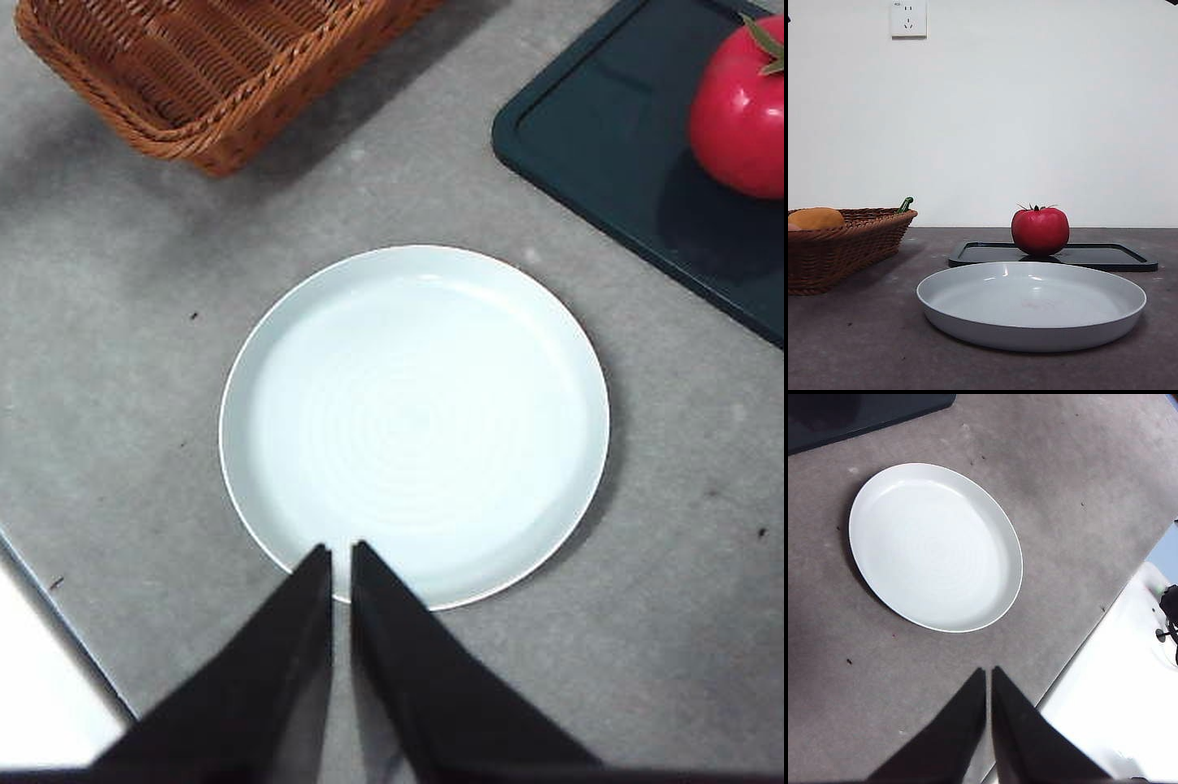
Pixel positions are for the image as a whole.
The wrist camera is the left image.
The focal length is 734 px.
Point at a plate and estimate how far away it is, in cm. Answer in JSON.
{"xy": [292, 491], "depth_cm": 36.2}
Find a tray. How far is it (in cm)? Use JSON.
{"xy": [621, 147], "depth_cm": 40.1}
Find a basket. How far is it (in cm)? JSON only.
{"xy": [209, 67], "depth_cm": 48.0}
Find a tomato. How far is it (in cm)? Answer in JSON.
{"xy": [778, 111], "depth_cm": 32.1}
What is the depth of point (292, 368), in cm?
38.7
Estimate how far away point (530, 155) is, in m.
0.408
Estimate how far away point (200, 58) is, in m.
0.485
